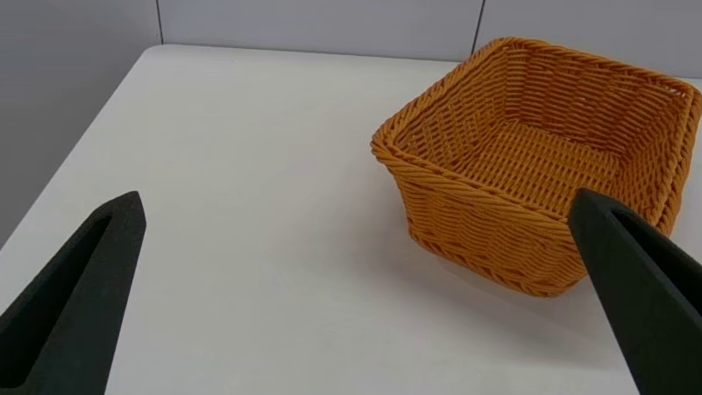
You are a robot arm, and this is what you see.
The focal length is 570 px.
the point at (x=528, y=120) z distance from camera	60.5 cm
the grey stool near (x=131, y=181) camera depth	not in this picture
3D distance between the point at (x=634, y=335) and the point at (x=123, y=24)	72.9 cm
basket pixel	(x=537, y=158)
